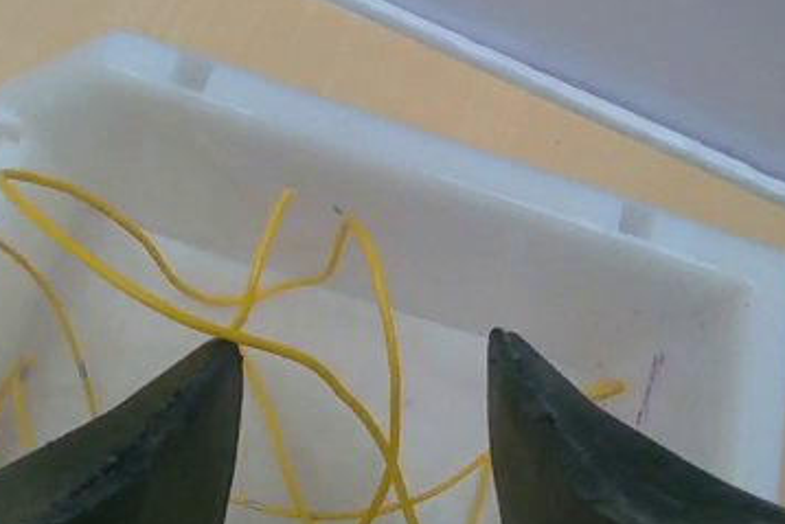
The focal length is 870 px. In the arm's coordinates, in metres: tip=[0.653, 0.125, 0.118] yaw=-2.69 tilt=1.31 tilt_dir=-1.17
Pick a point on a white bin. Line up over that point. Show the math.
White bin: pixel (630, 292)
Spot straight below the gripper: (321, 443)
Gap right in the image ≈ 0.056 m
Gap up in the image ≈ 0.019 m
Image right, in the arm's axes = (cos(yaw), sin(yaw)) = (cos(-2.69), sin(-2.69)) = (-0.900, -0.436)
Image up, in the arm's axes = (-sin(yaw), cos(yaw)) = (0.436, -0.900)
Move = gap right · image right + gap up · image up = 0.056 · (-0.900, -0.436) + 0.019 · (0.436, -0.900) = (-0.042, -0.042) m
New position = tip + move = (0.653, 0.125) + (-0.042, -0.042) = (0.611, 0.083) m
Distance to move = √((-0.042)² + (-0.042)²) = 0.059 m
Lined up before moving (within 0.02 m)? 0.059 ≥ 0.02, so no
